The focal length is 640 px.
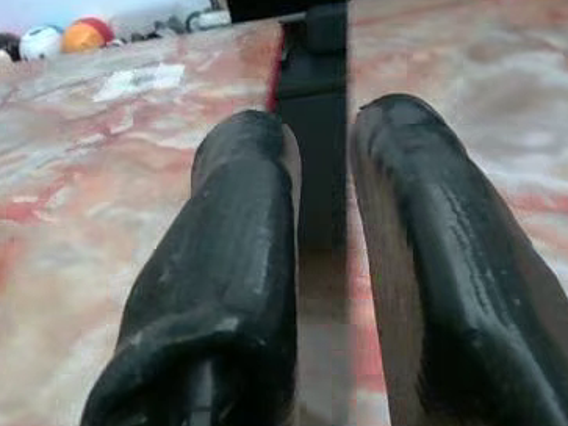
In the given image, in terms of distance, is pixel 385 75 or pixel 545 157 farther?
pixel 385 75

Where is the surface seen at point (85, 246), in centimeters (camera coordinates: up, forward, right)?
(-2.3, 43.8, -13.7)

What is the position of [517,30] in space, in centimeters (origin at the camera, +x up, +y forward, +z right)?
(19.1, 64.3, 24.4)

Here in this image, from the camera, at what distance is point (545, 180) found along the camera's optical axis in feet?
1.250

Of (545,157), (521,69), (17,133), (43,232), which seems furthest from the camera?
(17,133)

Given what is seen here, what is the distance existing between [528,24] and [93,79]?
0.535 meters

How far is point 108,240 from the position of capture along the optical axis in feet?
1.448

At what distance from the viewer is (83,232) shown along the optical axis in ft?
1.499

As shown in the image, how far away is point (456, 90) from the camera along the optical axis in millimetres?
530

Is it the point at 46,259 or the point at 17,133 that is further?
the point at 17,133

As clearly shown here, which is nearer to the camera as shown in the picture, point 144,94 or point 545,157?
point 545,157

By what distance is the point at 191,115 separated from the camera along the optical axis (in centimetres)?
63.4

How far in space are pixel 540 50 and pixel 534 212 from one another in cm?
28.8

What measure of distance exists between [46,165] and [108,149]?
57 mm

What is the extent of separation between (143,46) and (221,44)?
0.140m

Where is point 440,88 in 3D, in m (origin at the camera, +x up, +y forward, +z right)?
(0.108, 0.539, 0.136)

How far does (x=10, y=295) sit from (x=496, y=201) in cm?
38.5

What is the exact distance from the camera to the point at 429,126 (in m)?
0.091

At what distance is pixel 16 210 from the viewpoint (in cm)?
51.1

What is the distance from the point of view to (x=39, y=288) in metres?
0.404

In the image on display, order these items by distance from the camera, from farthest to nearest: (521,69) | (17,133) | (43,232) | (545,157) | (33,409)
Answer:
(17,133)
(521,69)
(43,232)
(545,157)
(33,409)

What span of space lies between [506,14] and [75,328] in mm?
580

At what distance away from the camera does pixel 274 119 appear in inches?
3.93
